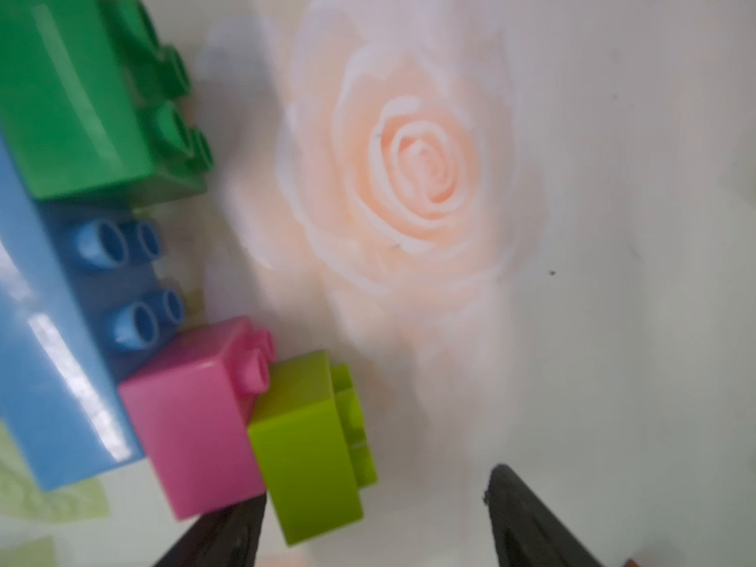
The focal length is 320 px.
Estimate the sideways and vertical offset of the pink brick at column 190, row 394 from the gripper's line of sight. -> left: 4.0 centimeters; up: 4.0 centimeters
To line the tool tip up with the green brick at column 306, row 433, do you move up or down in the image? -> up
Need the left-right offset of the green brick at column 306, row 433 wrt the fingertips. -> left: 1.7 centimeters
